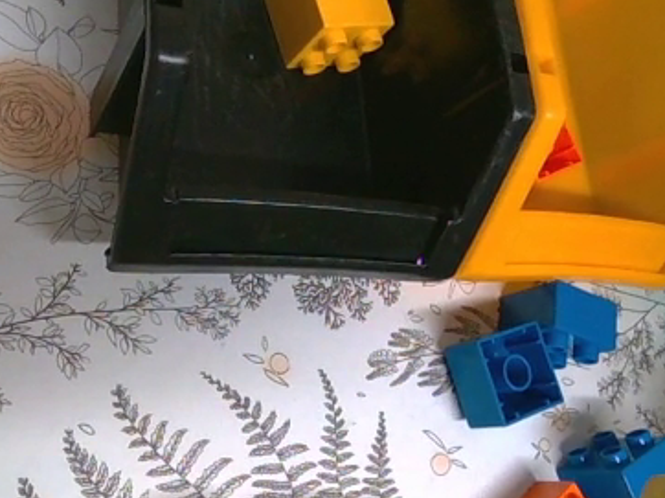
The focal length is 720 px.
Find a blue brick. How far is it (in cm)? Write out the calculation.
Location: (502, 370)
Edges: (456, 393), (550, 363)
Size in pixels = √((550 - 456)² + (393 - 363)²) = 99 px
Physical size ≈ 3.8 cm
Depth = focal length × physical size / size in pixels = 720 × 3.8 / 99 = 27.6 cm
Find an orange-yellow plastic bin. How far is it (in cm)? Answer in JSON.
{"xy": [640, 65], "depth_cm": 31.1}
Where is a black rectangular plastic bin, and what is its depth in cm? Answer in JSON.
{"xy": [256, 166], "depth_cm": 26.0}
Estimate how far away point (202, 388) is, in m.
0.23
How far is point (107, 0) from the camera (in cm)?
25.6
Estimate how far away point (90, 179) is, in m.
0.23
